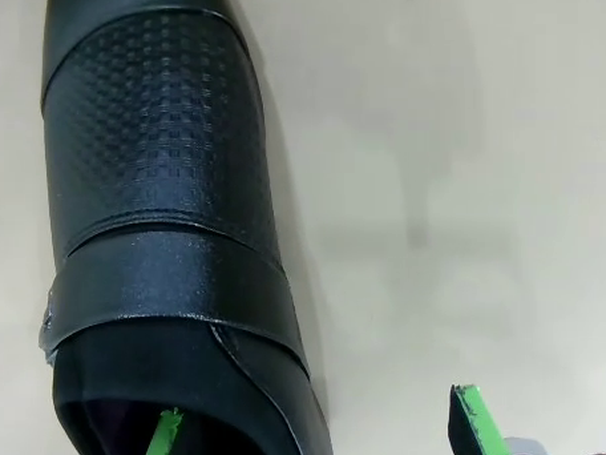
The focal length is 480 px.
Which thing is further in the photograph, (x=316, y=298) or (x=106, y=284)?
(x=316, y=298)

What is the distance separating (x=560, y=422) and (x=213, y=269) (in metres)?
0.198

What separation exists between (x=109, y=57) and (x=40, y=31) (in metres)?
0.086

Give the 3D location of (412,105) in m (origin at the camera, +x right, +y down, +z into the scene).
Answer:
(0.043, -0.048, 0.184)

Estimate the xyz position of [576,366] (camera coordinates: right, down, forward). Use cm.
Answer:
(13.2, 6.6, 20.0)

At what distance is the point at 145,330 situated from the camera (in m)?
0.102

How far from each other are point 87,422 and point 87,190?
0.209 ft

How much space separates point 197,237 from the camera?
4.55 inches

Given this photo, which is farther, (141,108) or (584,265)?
(584,265)

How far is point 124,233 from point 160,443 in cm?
5.3

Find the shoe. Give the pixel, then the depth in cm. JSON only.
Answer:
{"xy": [165, 252], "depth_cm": 11.1}

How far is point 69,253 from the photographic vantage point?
12.2 cm

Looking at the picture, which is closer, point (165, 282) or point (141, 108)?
point (165, 282)

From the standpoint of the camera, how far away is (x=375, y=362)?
205mm

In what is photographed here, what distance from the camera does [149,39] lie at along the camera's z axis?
0.444 feet

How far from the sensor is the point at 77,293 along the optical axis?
112 millimetres

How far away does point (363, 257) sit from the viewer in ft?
0.644

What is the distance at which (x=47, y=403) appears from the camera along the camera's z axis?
22.2 centimetres
